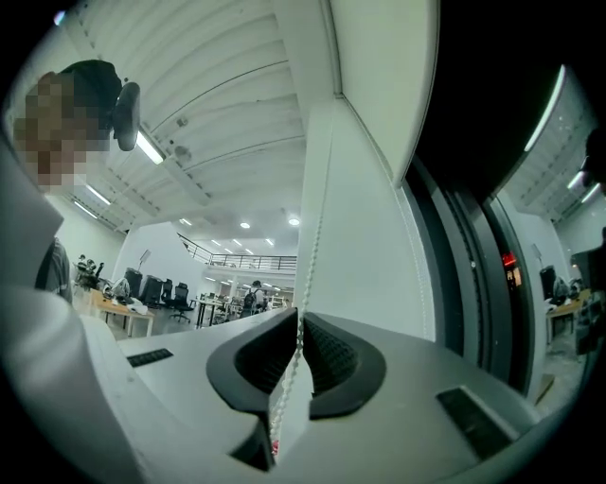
Q1. Depth reading at pixel column 347, row 196?
A1. 0.30 metres

Q2. At what distance from the camera does pixel column 220, row 267 appear?
A2. 4.31 metres

Q3. In this picture, how far from the camera is pixel column 259, row 274?
A3. 4.16 metres

Q4. Does pixel column 283, row 156 or pixel column 310, row 140 sit farther from the camera?
A4. Pixel column 283, row 156

Q5. Is pixel column 182, row 181 farther from the camera than pixel column 424, row 202?
A5. Yep

Q6. Measure the straight-line distance from pixel column 283, row 156 to pixel column 347, row 196.
A6. 1.46 metres

